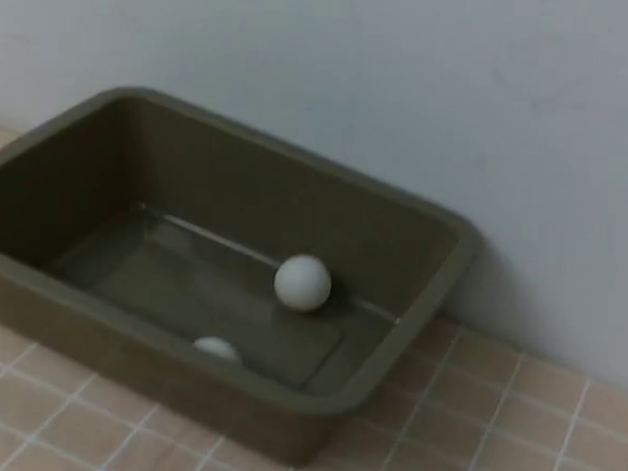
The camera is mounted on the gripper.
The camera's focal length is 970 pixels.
The spot at 143,41 — depth? Round it.
Answer:
27 inches
Estimate the distance from the camera to the spot at 322,325. Round it.
Answer:
26 inches
is the spot at 404,420 closer than 50 inches to the camera
(yes/no)
Answer:
yes
At what distance from the camera does the spot at 500,317 appear? Round it.
Answer:
26 inches
Quick one: depth of the spot at 209,466? Round it.
Answer:
22 inches
Using depth, how far is the spot at 480,128 from the spot at 322,325? Round it.
Answer:
7 inches
Check whether the distance from the camera to the spot at 480,128 is below 29 inches. (yes/no)
Answer:
yes
